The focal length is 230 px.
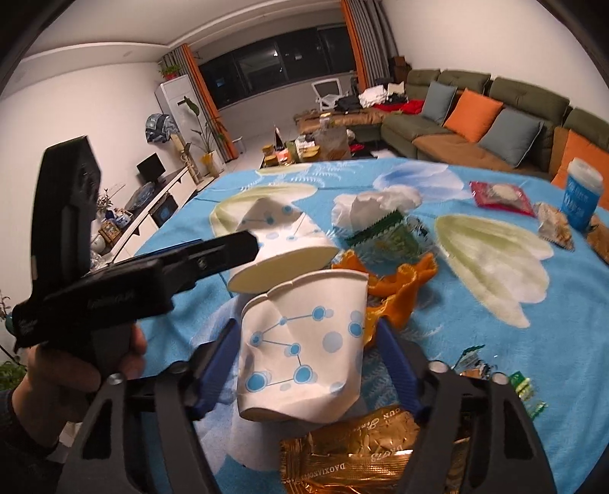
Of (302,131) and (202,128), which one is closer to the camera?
(302,131)

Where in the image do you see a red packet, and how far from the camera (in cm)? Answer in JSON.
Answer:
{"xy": [499, 193], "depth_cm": 18.6}

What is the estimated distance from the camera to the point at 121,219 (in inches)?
58.33

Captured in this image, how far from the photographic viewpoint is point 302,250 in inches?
6.34

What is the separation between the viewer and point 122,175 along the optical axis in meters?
1.719

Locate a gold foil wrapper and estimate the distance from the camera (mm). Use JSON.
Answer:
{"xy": [350, 452], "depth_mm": 74}

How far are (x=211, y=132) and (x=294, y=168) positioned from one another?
3309mm

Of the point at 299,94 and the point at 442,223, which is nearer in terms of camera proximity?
the point at 442,223

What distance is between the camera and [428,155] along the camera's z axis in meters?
1.159

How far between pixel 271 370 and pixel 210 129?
11.927 ft

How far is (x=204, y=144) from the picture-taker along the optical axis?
277.2 cm

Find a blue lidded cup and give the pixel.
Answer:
(581, 197)

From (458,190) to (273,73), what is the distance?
458.0cm

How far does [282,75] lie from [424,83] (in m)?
2.821

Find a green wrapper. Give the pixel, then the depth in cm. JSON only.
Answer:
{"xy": [384, 235], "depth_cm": 15.9}

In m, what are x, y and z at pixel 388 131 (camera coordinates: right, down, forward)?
(0.718, -1.175, 1.732)

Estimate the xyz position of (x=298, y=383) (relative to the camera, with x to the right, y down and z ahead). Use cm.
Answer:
(-0.3, 4.9, 8.7)

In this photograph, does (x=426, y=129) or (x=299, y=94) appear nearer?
(x=426, y=129)

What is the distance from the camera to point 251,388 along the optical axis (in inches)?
3.62

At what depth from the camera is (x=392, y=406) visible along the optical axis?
0.086m

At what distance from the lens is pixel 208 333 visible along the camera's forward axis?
0.166 metres
